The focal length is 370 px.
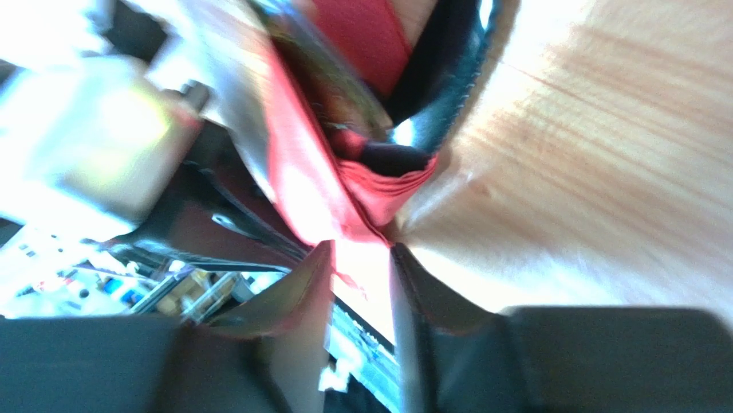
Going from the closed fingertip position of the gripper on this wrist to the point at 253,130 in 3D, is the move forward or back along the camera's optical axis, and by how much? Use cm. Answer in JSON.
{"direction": "forward", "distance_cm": 4.0}

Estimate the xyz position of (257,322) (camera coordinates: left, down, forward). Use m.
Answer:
(0.020, 0.022, 0.070)

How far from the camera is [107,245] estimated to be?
0.14 metres

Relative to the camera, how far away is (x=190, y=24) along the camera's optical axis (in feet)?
0.51

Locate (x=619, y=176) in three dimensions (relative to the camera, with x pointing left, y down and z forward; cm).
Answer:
(-4.8, -0.5, 6.8)

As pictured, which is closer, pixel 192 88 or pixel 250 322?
pixel 250 322

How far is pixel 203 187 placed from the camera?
6.51 inches

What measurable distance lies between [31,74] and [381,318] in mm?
246

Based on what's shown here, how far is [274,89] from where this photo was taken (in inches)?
4.89

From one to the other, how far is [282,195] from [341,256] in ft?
0.15

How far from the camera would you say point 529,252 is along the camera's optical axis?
0.10 meters

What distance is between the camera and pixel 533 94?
6.8 centimetres

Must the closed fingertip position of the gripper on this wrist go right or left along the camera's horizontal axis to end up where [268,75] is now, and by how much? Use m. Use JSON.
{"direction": "left", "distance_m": 0.034}

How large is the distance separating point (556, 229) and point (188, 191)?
13.7cm

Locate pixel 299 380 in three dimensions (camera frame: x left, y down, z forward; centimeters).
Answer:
(1.3, 3.8, 8.0)

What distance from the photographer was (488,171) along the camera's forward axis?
9.1 centimetres

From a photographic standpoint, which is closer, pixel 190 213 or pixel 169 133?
pixel 169 133

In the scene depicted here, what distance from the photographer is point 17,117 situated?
0.09 m

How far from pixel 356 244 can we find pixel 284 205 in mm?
39

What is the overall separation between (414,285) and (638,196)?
5.2 centimetres

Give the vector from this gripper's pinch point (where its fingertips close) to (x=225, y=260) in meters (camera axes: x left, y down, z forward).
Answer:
(0.065, 0.009, 0.027)

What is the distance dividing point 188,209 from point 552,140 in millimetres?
133

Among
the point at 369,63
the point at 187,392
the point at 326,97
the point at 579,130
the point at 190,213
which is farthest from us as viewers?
the point at 190,213

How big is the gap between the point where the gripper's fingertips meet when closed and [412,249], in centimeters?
2.3

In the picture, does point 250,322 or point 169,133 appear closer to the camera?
point 250,322

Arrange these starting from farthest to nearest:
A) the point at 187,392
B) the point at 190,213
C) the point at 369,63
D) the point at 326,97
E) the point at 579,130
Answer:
the point at 190,213 > the point at 326,97 > the point at 369,63 > the point at 579,130 > the point at 187,392

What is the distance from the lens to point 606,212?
0.246 feet
